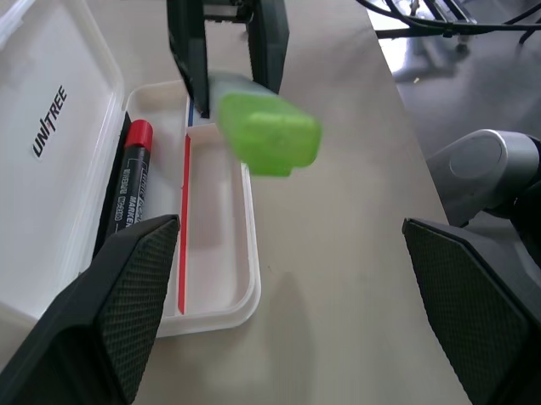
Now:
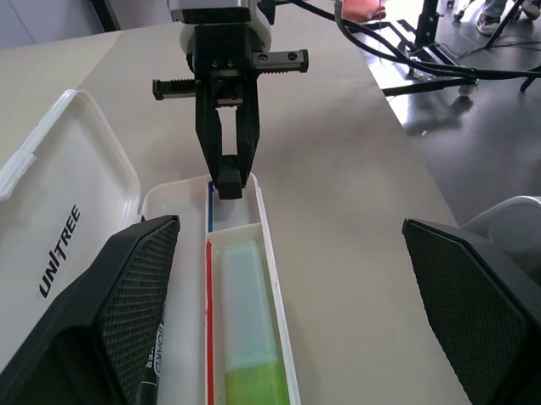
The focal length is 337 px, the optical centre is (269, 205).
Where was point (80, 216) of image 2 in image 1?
[67, 98]
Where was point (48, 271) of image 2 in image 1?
[39, 135]
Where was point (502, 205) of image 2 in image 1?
[467, 138]
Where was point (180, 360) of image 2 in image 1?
hidden
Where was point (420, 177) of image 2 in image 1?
[389, 94]
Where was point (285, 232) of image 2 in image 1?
hidden
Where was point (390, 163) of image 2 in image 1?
[363, 81]
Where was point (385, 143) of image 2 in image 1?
[363, 62]
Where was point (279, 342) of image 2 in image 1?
[243, 213]
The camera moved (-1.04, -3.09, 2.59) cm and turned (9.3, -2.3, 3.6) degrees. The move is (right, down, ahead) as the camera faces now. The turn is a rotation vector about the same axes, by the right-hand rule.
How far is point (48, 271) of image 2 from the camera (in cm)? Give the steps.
Match in image 1: (39, 135)
Lens distortion: small
With the camera's turn undone = (39, 135) rotated by (-9.3, 2.3, -3.6) degrees = (60, 205)
Parallax in y = 205 - 271 = -66 px
Pixels from centre = 205 - 205 = 0 px
Depth = (focal length * move down - pixels from centre * move ahead) / parallax = (337 * (-3.09) - 0 * 2.59) / (-66) = (-1041.33 - 0) / (-66) = -1041.33 / (-66) = 15.8 cm
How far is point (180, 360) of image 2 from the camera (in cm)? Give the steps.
Match in image 1: hidden, so can't triangulate
Estimated depth: about 16.7 cm
